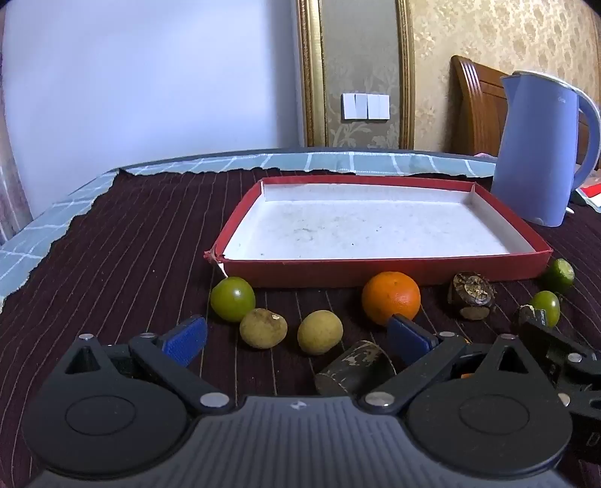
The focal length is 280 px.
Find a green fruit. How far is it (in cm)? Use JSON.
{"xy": [232, 297], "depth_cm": 19.1}
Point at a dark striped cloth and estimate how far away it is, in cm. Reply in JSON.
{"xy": [128, 270], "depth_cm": 26.6}
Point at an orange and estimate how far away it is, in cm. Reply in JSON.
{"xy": [391, 292], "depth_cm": 18.1}
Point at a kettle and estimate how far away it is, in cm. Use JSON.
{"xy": [535, 178], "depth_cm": 29.3}
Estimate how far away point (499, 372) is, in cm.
6.0
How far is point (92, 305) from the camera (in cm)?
21.8
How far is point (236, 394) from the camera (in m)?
0.15
